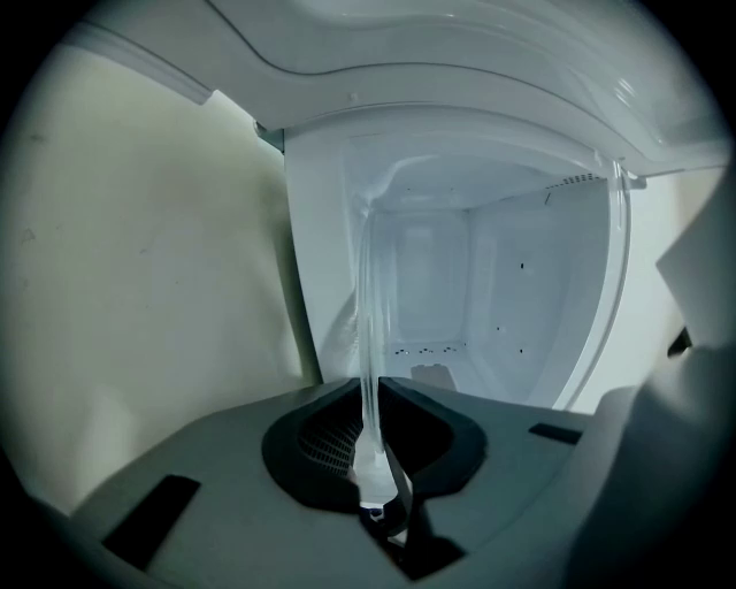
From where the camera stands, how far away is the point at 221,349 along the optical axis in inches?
2.37

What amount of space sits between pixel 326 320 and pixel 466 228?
32.5 centimetres

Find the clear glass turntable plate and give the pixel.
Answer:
[372, 299]

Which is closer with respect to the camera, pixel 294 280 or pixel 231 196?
pixel 231 196

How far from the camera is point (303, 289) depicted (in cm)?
8.9

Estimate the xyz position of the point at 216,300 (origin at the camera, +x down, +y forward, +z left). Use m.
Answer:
(0.003, 0.059, 0.065)

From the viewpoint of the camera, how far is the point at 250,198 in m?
0.07

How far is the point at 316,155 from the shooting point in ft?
0.22

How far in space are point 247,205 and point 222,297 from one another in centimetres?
4.7

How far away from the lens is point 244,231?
0.07 meters

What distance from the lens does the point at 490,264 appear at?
0.25 metres

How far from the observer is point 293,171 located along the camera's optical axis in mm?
69

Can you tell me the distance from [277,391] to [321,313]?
6.5cm

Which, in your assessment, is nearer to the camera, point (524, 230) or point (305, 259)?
point (305, 259)

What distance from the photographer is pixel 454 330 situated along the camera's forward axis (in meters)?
0.36

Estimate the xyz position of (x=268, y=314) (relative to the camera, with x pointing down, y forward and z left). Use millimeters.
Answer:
(11, 90, 58)

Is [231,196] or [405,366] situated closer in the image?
[231,196]

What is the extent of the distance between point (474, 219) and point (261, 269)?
33.8 centimetres
